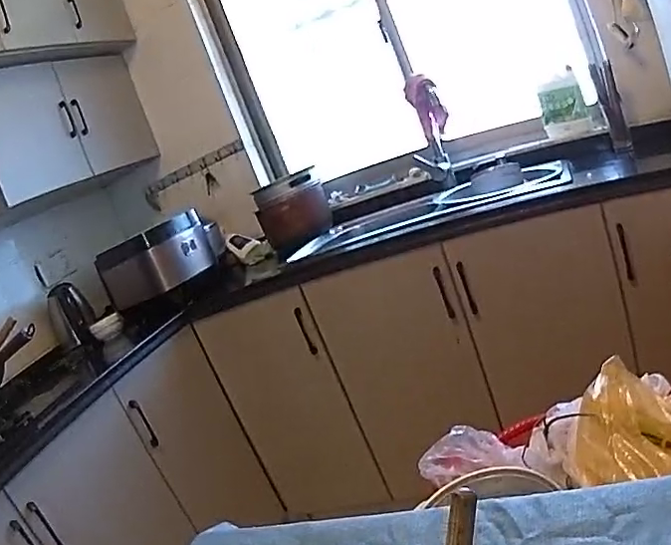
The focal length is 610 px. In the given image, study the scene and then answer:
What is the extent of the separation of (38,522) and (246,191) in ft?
4.316

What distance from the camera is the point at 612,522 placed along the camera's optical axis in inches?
14.88

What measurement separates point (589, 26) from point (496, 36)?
0.296 metres

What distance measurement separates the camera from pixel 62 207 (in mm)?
2026

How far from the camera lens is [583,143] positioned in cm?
167.1

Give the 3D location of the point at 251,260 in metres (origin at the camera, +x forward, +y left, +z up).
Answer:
(1.938, 0.265, 0.044)

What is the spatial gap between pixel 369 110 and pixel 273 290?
78.1 centimetres

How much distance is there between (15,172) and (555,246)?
1.390m

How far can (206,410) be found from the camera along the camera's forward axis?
1.605 metres

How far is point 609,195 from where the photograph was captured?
1.202 m

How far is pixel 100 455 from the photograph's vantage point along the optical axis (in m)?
1.222

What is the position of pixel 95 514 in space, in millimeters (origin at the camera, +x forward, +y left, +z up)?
(1152, 525, -475)

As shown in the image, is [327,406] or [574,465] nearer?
[574,465]

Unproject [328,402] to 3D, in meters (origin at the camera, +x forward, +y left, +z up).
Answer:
(1.594, 0.021, -0.341)

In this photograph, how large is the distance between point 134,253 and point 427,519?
4.359ft

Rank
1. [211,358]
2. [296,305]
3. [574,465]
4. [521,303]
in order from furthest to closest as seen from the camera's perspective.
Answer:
[211,358]
[296,305]
[521,303]
[574,465]

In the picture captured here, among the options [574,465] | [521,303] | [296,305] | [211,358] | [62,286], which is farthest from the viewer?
[62,286]

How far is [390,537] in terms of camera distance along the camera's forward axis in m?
0.464

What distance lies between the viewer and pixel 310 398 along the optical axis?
1607 millimetres

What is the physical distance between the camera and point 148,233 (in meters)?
1.601

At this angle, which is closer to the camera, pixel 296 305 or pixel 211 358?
pixel 296 305

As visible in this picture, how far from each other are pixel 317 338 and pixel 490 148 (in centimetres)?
82.4

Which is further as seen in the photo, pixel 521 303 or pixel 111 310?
pixel 111 310
